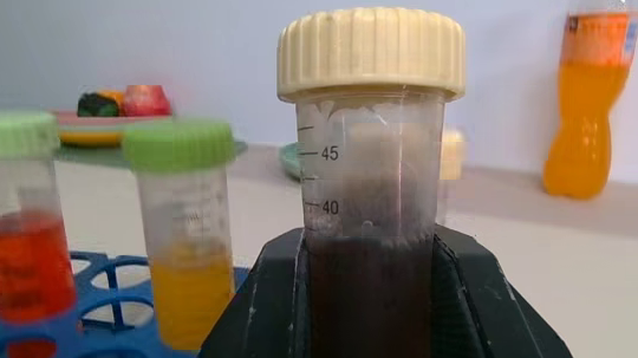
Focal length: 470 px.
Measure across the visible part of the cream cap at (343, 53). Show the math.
Physical size ≈ 3.1 cm
Opposite edges: (277, 54), (464, 53)
Size in the image = √((464 − 277)² + (54 − 53)²) = 187 px
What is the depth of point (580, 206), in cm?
45.0
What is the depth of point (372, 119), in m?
0.074
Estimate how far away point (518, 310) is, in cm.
6.5
